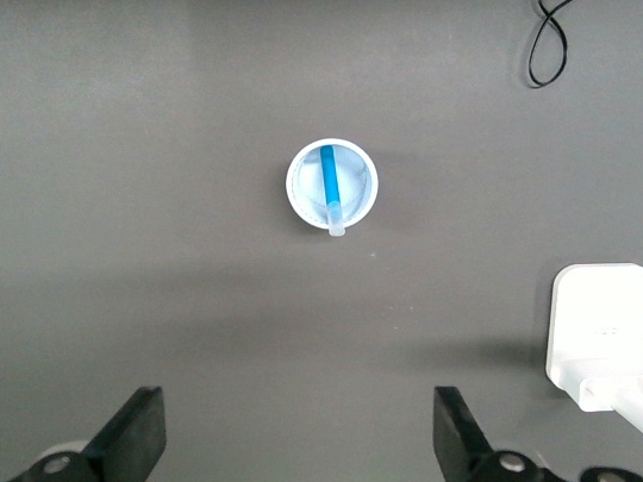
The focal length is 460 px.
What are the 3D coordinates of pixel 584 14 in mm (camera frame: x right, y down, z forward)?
(291, -251, 507)

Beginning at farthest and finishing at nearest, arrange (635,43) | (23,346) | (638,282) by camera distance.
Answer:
(23,346), (638,282), (635,43)

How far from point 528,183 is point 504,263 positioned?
102mm

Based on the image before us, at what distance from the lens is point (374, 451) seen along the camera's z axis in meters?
0.646

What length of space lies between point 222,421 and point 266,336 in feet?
0.481

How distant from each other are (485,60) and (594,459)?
1.849ft

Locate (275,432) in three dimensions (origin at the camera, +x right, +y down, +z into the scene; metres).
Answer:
(-0.064, 0.268, 0.642)

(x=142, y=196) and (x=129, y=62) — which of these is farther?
(x=142, y=196)

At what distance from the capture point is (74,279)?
1.948ft

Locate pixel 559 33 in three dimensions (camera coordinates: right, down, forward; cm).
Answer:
(26.6, -23.2, 51.3)

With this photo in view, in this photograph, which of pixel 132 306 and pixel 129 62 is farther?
pixel 132 306

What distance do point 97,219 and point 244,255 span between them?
19.0 centimetres

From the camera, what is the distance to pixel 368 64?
525 mm

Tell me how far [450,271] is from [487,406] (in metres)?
0.202

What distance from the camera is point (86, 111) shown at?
21.38 inches

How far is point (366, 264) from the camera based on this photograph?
0.582 metres

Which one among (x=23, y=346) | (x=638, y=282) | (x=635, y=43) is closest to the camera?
(x=635, y=43)

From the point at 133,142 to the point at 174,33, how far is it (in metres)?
0.134

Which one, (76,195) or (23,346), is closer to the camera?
(76,195)

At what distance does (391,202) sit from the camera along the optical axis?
0.562 m

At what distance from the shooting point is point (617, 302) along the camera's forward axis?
1.870 ft

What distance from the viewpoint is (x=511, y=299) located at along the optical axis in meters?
0.588

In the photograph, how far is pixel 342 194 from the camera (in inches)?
21.78
